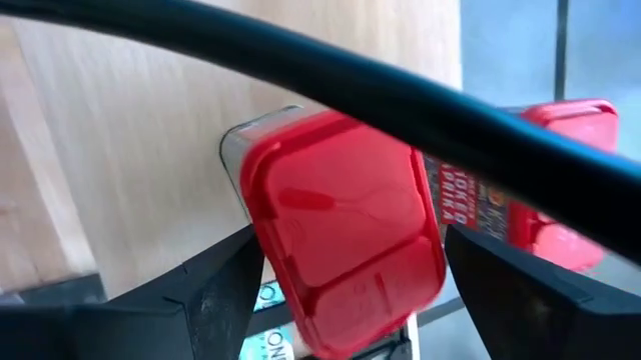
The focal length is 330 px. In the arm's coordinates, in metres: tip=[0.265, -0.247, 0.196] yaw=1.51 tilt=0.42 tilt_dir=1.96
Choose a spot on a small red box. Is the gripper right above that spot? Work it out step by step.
Small red box: pixel (341, 235)
Spot straight below the gripper: (357, 236)
Gap right in the image ≈ -0.013 m
Gap up in the image ≈ 0.007 m
Image right, in the arm's axes = (cos(yaw), sin(yaw)) = (cos(1.51), sin(1.51)) = (0.061, 0.998)
Image up, in the arm's axes = (-sin(yaw), cos(yaw)) = (-0.998, 0.061)
Move = gap right × image right + gap up × image up = -0.013 × (0.061, 0.998) + 0.007 × (-0.998, 0.061) = (-0.008, -0.013) m
New position = tip + move = (0.265, -0.247) + (-0.008, -0.013) = (0.257, -0.260) m
Length of the move = √((-0.008)² + (-0.013)²) = 0.015 m
Lined up (within 0.02 m)? 0.015 < 0.02, so yes
